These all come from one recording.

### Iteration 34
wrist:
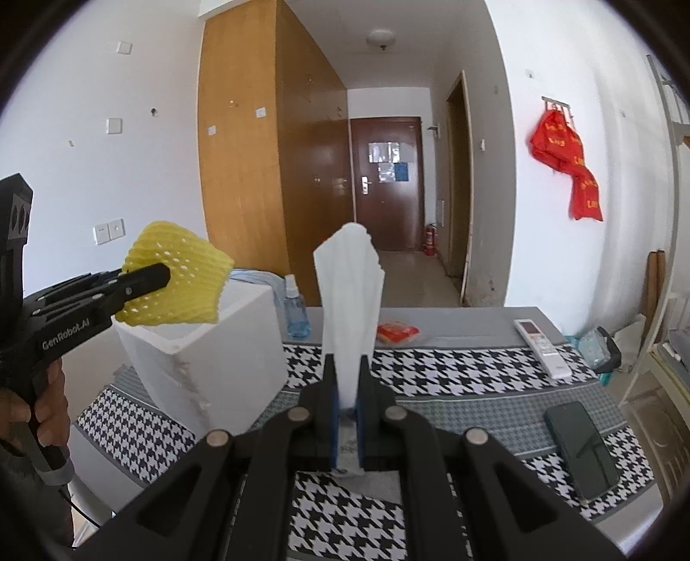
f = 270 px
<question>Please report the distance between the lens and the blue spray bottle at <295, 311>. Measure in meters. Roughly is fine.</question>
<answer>0.50 meters</answer>
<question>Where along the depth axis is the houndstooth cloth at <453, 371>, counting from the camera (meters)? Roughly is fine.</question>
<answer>0.39 meters</answer>
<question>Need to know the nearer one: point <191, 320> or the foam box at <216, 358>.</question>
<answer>Point <191, 320></answer>

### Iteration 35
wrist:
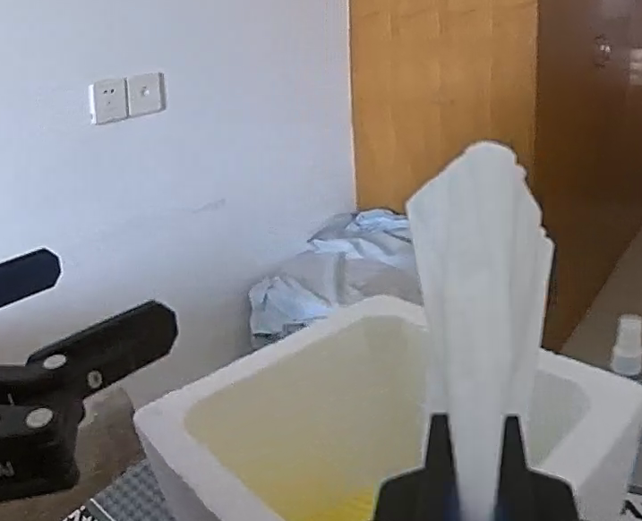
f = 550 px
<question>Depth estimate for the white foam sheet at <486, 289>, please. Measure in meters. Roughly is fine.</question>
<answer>0.12 meters</answer>
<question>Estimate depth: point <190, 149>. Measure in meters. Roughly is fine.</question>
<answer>1.24 meters</answer>
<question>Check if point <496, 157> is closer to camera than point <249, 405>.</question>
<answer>Yes</answer>
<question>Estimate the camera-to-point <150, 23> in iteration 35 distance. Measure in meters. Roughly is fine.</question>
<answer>1.08 meters</answer>
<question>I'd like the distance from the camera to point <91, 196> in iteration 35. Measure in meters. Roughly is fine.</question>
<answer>1.08 meters</answer>
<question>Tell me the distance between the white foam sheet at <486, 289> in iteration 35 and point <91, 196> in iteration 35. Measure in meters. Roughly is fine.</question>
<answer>1.10 meters</answer>
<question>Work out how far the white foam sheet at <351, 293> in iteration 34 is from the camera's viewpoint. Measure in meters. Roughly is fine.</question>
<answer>0.13 meters</answer>
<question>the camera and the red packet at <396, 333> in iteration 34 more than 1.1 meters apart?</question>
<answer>No</answer>
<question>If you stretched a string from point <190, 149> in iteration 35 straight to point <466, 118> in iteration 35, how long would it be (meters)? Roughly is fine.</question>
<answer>0.72 meters</answer>
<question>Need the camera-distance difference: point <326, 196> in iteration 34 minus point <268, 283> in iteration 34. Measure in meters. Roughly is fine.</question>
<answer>0.85 meters</answer>
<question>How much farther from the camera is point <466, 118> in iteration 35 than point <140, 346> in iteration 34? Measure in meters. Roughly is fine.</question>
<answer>1.16 meters</answer>
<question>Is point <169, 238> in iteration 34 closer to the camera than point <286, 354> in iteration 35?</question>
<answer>Yes</answer>
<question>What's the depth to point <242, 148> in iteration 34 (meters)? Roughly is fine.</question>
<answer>1.30 meters</answer>
